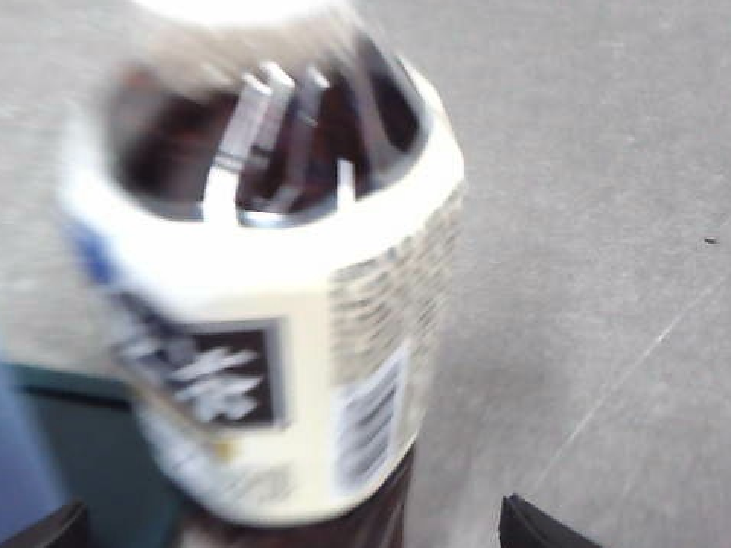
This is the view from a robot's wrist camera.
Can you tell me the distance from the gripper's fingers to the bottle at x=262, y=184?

64 millimetres, roughly.

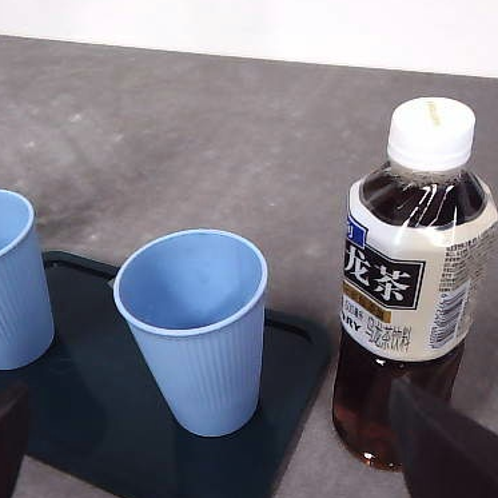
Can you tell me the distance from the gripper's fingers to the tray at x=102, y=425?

278 millimetres, roughly.

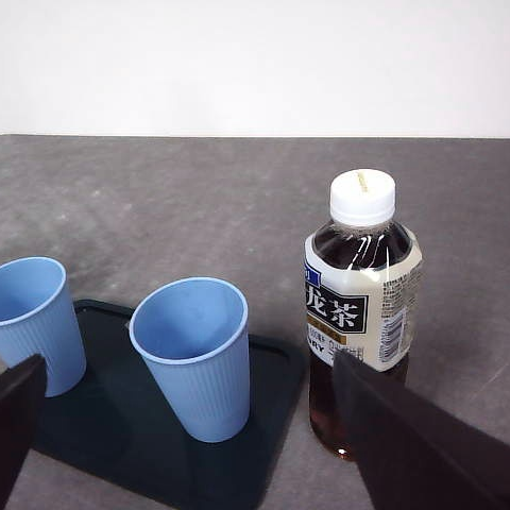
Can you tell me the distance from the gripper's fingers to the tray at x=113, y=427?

299 millimetres, roughly.

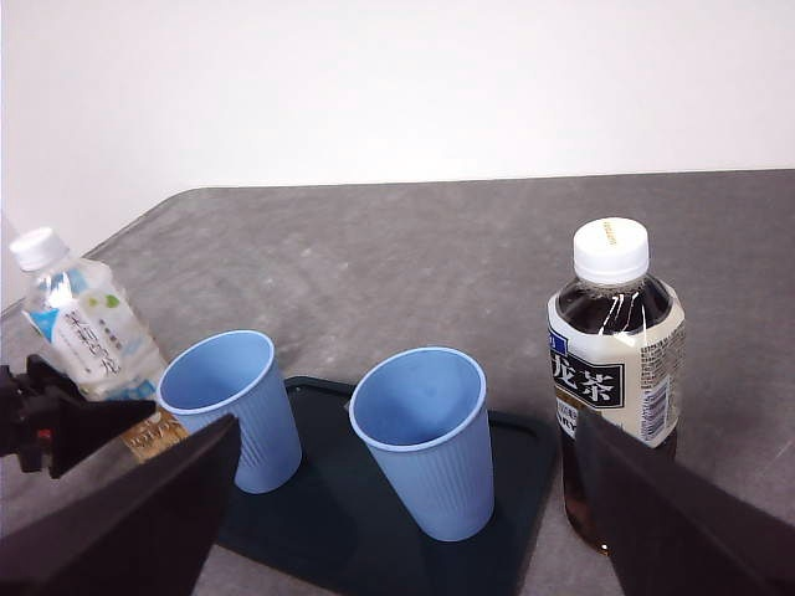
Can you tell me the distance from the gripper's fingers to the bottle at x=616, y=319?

148 millimetres, roughly.

